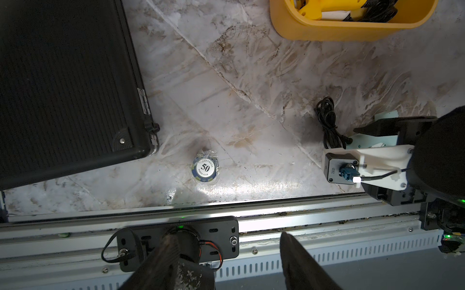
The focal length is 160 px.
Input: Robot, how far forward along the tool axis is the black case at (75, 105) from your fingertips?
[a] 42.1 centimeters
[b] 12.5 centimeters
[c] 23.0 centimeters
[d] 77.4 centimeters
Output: b
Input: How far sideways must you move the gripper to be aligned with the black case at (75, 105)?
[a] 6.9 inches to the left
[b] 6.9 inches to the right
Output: a
